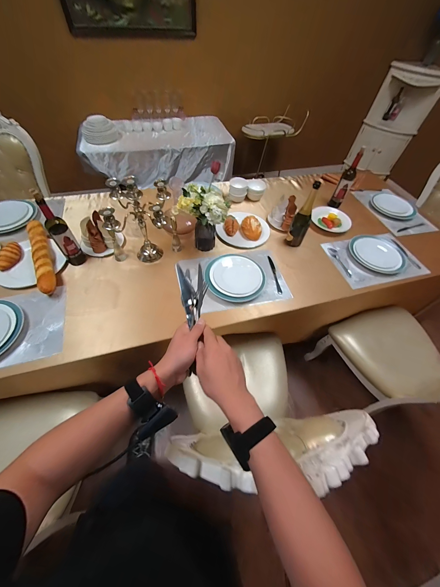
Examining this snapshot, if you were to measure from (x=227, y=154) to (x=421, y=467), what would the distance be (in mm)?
2768

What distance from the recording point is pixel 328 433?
571 millimetres

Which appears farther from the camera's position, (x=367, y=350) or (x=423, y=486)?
(x=423, y=486)

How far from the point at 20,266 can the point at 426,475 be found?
2.606 m

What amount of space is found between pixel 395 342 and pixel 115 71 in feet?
9.451

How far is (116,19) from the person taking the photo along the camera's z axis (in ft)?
5.511

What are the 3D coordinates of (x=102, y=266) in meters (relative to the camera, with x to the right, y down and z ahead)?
(-0.541, -0.126, 1.046)

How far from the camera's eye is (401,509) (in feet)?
4.519

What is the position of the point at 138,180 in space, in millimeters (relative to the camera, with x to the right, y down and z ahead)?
(-732, -1015, 2032)

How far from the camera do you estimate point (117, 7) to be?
162.9cm

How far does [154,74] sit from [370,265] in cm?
240.3

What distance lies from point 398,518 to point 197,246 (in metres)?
1.972

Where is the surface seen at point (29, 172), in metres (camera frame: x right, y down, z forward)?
(-1.271, -0.804, 1.511)

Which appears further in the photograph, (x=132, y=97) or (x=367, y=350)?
(x=132, y=97)

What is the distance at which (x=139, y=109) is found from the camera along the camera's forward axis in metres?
2.002

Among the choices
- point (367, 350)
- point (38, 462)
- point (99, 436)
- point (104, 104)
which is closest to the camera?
point (38, 462)

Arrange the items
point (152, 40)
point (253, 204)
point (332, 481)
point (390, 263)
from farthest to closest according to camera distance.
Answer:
point (152, 40) > point (253, 204) > point (390, 263) > point (332, 481)

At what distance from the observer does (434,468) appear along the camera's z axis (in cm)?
146.3

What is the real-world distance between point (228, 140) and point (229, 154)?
105 millimetres

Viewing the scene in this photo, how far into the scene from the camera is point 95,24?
166.0 cm

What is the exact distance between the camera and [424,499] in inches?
55.00

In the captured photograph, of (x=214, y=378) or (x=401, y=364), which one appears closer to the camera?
(x=214, y=378)

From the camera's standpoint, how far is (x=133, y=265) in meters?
1.064
